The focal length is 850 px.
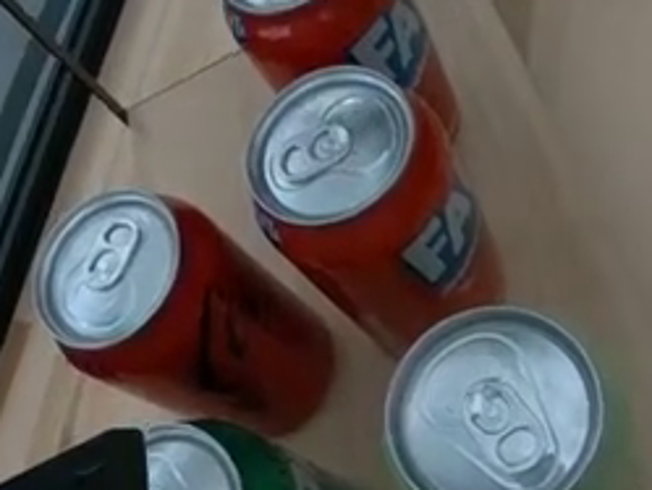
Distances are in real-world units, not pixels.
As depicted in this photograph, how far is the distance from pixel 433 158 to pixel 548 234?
12.0cm

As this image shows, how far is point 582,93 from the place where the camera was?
426 millimetres

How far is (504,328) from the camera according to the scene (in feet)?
0.712

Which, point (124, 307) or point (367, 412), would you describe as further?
point (367, 412)

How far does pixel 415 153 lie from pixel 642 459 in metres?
0.152

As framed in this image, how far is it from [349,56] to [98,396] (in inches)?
10.01

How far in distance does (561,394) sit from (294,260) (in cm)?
10.0

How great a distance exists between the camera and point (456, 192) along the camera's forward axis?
277 mm

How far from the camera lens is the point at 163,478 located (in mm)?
236

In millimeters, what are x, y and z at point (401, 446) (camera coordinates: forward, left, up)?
(216, -20, -52)

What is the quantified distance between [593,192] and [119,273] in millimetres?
234

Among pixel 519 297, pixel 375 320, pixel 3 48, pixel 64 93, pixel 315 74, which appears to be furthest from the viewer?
pixel 3 48

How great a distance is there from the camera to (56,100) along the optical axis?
1.779ft

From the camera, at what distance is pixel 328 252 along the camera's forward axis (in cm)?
26.0

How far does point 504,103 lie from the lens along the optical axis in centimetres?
39.5

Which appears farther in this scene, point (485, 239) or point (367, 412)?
point (367, 412)

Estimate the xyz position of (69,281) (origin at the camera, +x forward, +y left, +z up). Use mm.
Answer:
(279, 83, -12)

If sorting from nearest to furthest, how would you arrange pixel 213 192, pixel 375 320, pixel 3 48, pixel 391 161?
pixel 391 161 < pixel 375 320 < pixel 213 192 < pixel 3 48

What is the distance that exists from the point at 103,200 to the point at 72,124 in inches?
10.85

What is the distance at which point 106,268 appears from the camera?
0.275 meters

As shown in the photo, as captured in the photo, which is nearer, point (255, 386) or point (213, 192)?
point (255, 386)

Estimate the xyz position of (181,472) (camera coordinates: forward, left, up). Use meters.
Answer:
(0.236, 0.040, -0.064)

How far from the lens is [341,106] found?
10.62 inches
